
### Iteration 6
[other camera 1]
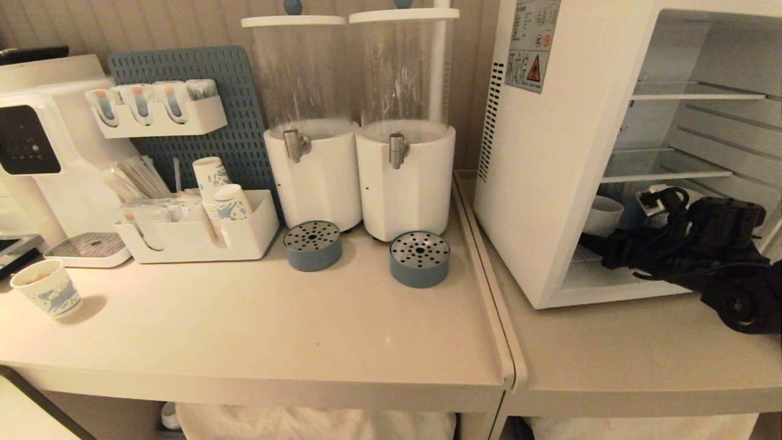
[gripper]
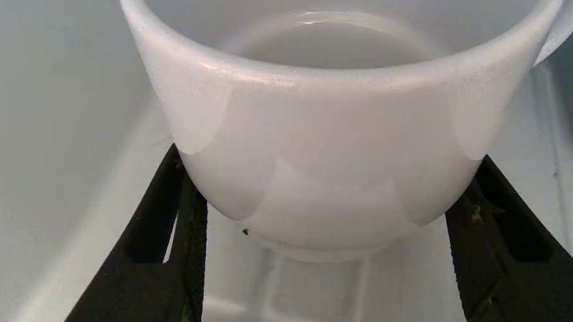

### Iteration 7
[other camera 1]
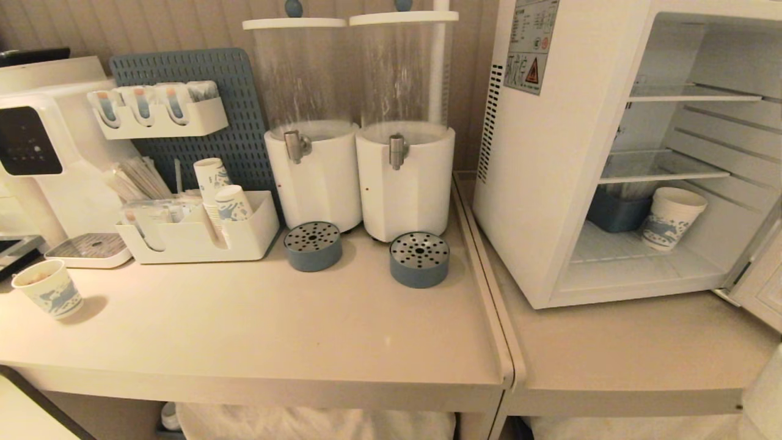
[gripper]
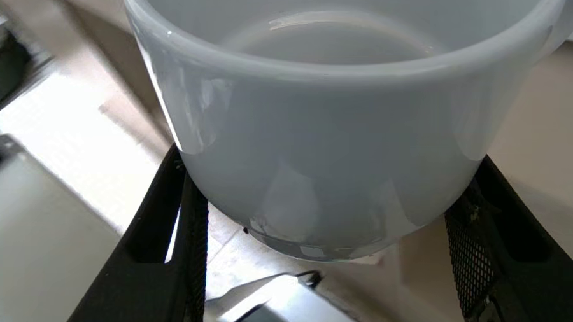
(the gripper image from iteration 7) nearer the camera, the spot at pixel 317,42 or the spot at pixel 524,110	spot at pixel 317,42
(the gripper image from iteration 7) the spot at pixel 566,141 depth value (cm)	29.6

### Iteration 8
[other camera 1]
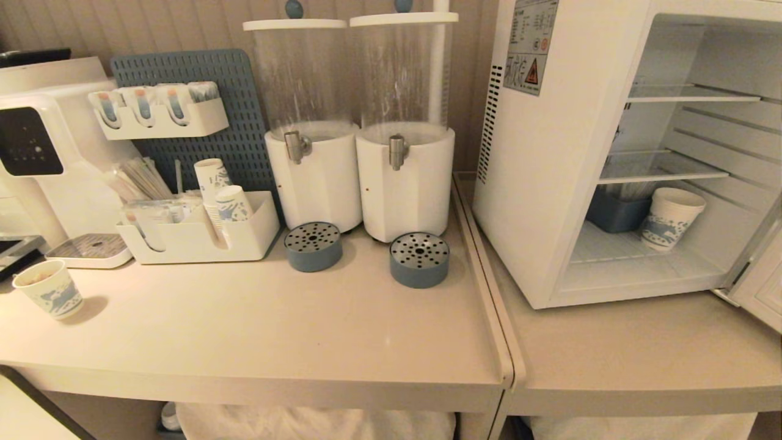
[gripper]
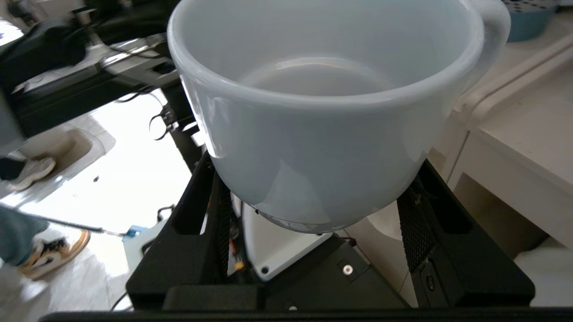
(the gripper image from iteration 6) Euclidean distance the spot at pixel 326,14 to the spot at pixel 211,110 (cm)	7.2
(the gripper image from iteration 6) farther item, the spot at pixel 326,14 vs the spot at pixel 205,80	spot at pixel 326,14
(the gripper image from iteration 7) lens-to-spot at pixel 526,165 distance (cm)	29.5
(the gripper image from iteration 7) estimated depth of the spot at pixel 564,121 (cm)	30.5
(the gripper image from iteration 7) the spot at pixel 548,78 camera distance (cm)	32.9
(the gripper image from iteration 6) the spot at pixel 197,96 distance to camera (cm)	6.5
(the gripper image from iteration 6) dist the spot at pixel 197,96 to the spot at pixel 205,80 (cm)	0.5
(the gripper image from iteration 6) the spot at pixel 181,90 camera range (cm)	6.7
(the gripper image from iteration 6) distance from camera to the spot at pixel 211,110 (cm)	6.5
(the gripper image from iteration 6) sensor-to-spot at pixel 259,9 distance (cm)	11.9
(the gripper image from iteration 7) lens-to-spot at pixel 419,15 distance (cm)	10.8
